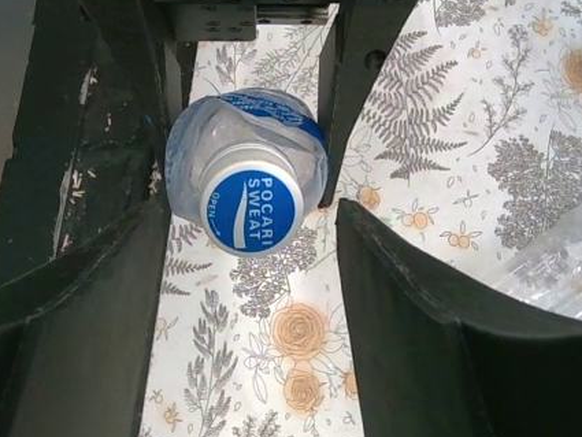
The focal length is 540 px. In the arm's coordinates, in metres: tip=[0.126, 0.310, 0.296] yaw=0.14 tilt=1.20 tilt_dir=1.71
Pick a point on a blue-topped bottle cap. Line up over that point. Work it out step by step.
Blue-topped bottle cap: at (251, 192)
Where the gripper would land: (248, 212)
Offset right in the picture ≈ 0.001 m
Offset up in the picture ≈ 0.006 m
Picture right, in the arm's axes = (cos(yaw), sin(yaw)) = (cos(0.14), sin(0.14)) = (0.990, 0.140)
Picture up, in the arm's axes = (-sin(yaw), cos(yaw)) = (-0.140, 0.990)
Move = offset right × picture right + offset up × picture up = 0.001 × (0.990, 0.140) + 0.006 × (-0.140, 0.990) = (0.000, 0.006) m
Target = tip + move = (0.126, 0.310) + (0.000, 0.006) = (0.126, 0.316) m
Length of the move = √(0.000² + 0.006²) = 0.006 m
Lined up before moving (within 0.02 m)? 0.006 < 0.02, so yes
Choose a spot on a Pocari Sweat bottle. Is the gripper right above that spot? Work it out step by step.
Pocari Sweat bottle: at (245, 156)
Where the gripper would land: (248, 212)
Offset right in the picture ≈ -0.001 m
Offset up in the picture ≈ 0.016 m
Picture right, in the arm's axes = (cos(yaw), sin(yaw)) = (cos(0.14), sin(0.14)) = (0.990, 0.140)
Picture up, in the arm's axes = (-sin(yaw), cos(yaw)) = (-0.140, 0.990)
Move = offset right × picture right + offset up × picture up = -0.001 × (0.990, 0.140) + 0.016 × (-0.140, 0.990) = (-0.003, 0.016) m
Target = tip + move = (0.126, 0.310) + (-0.003, 0.016) = (0.123, 0.326) m
Length of the move = √((-0.003)² + 0.016²) = 0.016 m
Lined up (within 0.02 m)? 0.016 < 0.02, so yes
